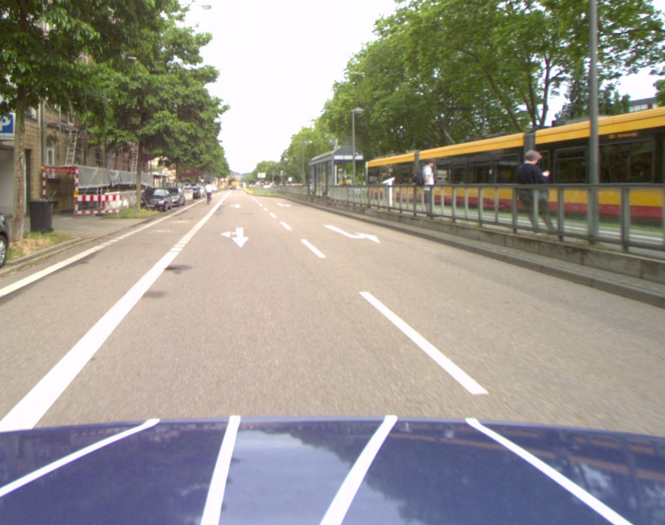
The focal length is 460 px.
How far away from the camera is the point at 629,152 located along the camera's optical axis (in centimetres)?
1580

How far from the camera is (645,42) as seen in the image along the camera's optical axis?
2900 cm

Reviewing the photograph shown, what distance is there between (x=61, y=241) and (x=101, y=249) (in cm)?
169

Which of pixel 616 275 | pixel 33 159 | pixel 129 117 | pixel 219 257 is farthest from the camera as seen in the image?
pixel 129 117

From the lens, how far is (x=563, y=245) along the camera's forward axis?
28.0 feet

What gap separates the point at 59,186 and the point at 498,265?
20452mm

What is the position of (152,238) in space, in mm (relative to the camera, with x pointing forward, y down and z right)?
(13622, -685, -5656)

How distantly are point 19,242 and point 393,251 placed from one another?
884 centimetres

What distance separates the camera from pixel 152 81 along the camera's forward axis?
18.4m

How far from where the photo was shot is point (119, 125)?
2072 cm

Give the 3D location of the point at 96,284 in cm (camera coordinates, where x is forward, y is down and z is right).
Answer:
(738, 41, -405)

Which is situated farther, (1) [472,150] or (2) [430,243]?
(1) [472,150]

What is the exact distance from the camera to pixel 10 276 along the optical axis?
762cm

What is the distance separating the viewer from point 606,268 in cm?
747

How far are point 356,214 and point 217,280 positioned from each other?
43.6ft

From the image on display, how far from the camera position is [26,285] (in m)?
7.20

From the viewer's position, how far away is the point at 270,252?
11266 millimetres

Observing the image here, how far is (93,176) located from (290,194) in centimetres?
2680

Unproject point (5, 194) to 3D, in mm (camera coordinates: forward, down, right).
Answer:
(17614, -2790, -14409)

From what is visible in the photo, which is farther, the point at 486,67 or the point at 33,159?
the point at 486,67

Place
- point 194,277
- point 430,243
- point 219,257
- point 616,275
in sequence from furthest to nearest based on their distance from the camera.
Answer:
point 430,243 > point 219,257 > point 194,277 > point 616,275

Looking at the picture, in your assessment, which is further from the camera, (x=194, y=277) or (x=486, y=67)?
(x=486, y=67)

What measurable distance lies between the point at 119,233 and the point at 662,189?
15.7 m
